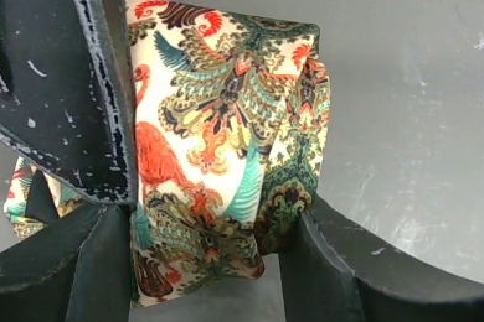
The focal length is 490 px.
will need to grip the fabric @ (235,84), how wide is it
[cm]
4.2 centimetres
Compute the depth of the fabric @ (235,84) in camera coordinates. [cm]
10.4 centimetres
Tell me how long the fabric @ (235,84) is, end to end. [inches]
2.5 inches
